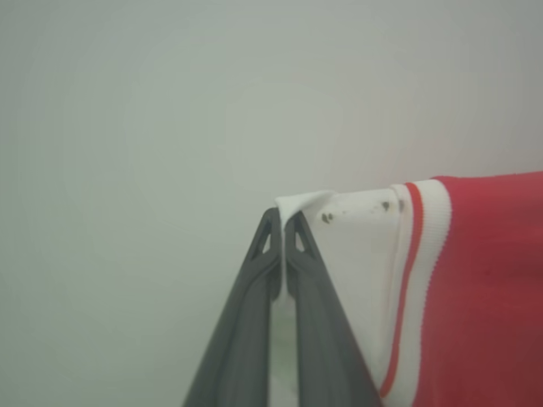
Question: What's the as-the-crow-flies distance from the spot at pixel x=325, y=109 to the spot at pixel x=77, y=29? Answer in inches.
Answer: 7.4 inches

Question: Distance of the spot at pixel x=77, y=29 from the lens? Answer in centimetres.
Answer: 19.9 centimetres

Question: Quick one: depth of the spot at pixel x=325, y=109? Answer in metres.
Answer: 0.203 metres

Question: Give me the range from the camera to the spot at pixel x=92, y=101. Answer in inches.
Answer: 8.1 inches

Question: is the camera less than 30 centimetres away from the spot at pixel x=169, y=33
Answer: yep

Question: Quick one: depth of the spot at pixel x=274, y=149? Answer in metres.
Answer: 0.208 metres

